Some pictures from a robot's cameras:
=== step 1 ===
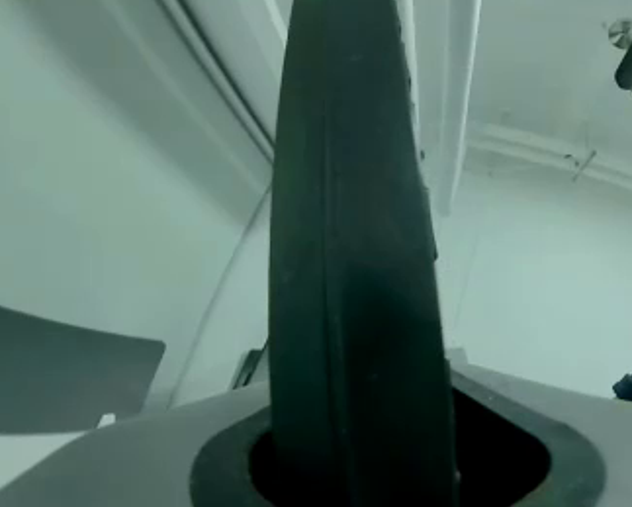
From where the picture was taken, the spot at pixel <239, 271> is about 1.27 m away.
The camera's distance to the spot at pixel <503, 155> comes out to 1.98 m.
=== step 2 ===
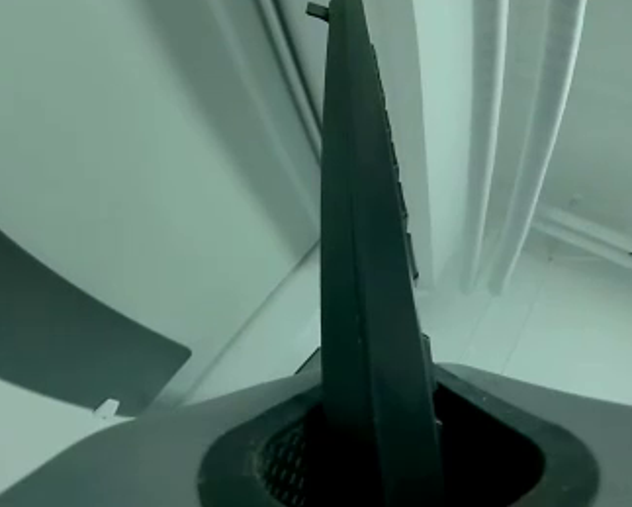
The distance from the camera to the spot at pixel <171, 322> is 0.94 m.
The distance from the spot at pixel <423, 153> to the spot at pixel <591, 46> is 1.20 m.
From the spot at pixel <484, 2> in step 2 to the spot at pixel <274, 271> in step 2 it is 1.16 m.
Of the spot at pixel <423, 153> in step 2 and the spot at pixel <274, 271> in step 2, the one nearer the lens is the spot at pixel <423, 153> in step 2.
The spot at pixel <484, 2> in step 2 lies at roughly 0.49 m from the camera.
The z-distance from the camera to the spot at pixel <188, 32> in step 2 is 0.59 m.
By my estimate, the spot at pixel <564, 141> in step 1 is 1.69 m from the camera.
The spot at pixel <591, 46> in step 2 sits 0.88 m from the camera.
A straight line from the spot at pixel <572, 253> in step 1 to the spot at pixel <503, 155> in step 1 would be 0.96 m long.
